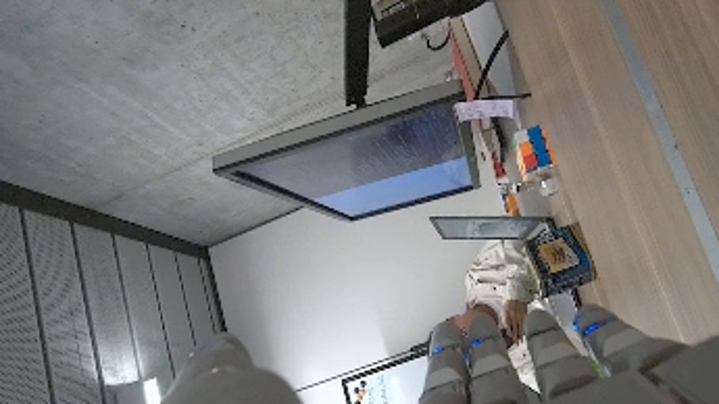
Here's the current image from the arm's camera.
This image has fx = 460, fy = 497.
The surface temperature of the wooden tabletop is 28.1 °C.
Estimate how far from the lens pixel x=178, y=303 is. (Unit: meters)
=> 2.27 m
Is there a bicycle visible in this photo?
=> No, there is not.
Is pixel x=96, y=148 at less than 3 m from the camera? (Y/N)
=> Y
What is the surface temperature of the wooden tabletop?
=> 28.1 °C
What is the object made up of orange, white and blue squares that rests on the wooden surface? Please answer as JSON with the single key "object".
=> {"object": "puzzle cube"}
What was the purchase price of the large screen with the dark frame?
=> The purchase price of the screen cannot be determined from the photo.
From this vantage point, how far off is the monitor at pixel x=359, y=159 in meters?
=> 0.76 m
